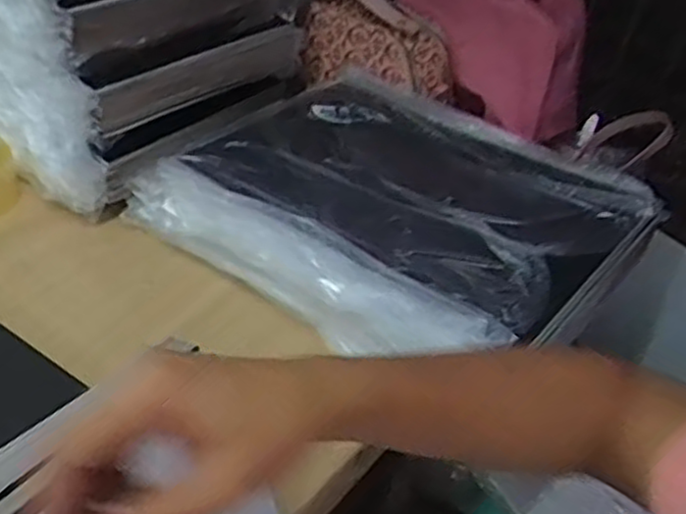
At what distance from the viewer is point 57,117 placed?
0.732m

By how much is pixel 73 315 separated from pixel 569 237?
18.23 inches

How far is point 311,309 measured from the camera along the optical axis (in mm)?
677

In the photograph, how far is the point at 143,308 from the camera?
2.330 ft

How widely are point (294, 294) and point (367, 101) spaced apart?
0.932 feet

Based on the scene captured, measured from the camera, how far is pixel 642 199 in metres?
0.733

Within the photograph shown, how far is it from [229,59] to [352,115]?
15.2 cm

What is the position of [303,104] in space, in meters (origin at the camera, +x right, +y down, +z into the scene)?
(-0.043, -0.168, 0.837)

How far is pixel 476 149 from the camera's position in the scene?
0.809 m

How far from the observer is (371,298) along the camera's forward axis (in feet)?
2.044

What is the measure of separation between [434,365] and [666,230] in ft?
2.489

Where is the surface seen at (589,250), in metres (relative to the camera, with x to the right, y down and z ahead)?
(0.219, -0.006, 0.687)

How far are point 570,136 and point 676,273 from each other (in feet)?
0.770

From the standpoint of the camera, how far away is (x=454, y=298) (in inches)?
23.58

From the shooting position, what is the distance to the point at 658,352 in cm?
105.5

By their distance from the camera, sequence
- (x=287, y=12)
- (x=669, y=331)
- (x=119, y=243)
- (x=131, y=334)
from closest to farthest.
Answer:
(x=131, y=334)
(x=119, y=243)
(x=287, y=12)
(x=669, y=331)

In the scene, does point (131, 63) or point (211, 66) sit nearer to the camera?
point (131, 63)

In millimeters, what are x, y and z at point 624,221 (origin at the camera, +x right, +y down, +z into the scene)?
(263, -33, 724)

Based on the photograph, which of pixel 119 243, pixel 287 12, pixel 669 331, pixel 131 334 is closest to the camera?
pixel 131 334

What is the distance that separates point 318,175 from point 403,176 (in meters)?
0.084

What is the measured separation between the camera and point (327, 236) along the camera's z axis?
655 mm

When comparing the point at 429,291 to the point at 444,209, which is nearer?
the point at 429,291

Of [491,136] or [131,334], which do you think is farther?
[491,136]
